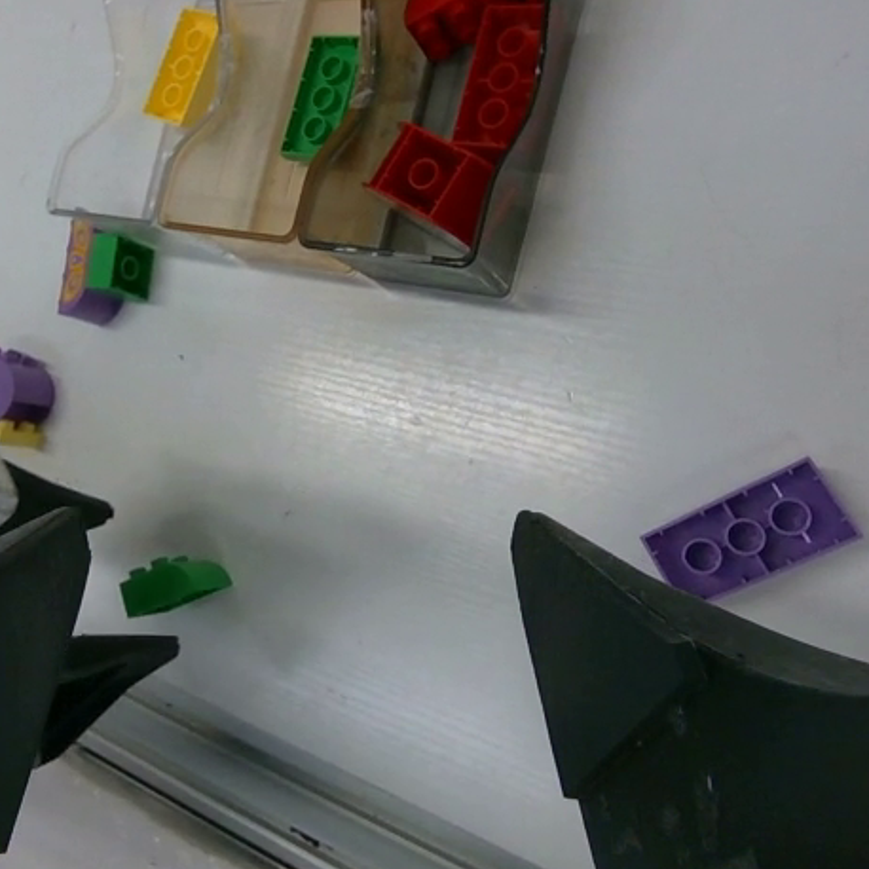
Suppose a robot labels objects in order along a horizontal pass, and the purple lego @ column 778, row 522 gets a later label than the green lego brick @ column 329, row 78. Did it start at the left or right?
left
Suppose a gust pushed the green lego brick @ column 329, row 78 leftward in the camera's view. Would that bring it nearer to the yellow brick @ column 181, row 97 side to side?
yes
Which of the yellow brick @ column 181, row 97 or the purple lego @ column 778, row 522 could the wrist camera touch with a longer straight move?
the yellow brick
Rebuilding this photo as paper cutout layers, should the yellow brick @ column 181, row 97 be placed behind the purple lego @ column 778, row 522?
yes
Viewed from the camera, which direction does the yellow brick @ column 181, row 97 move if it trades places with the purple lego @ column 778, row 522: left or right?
right
